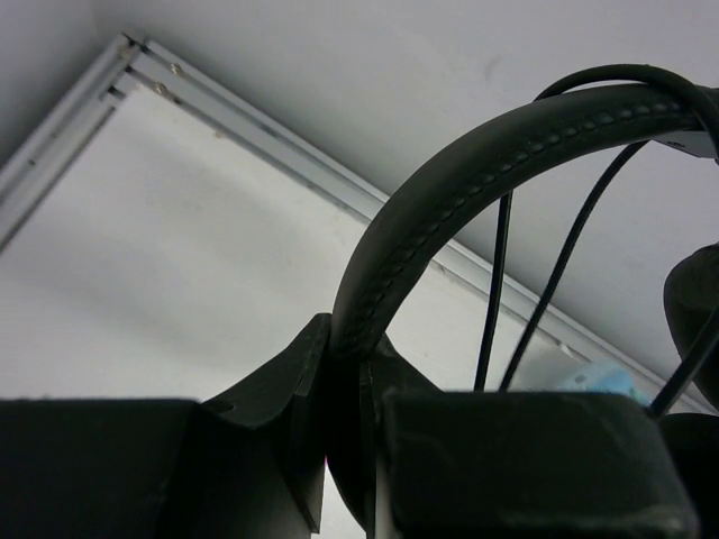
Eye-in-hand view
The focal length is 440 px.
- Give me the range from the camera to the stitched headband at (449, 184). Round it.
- 0.09 meters
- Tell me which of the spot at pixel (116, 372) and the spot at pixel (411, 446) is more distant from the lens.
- The spot at pixel (116, 372)
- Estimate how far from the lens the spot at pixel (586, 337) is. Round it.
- 0.65 meters
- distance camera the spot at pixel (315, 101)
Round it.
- 0.48 meters
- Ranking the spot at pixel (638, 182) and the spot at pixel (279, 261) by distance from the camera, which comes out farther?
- The spot at pixel (279, 261)
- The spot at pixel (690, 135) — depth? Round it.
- 0.10 meters
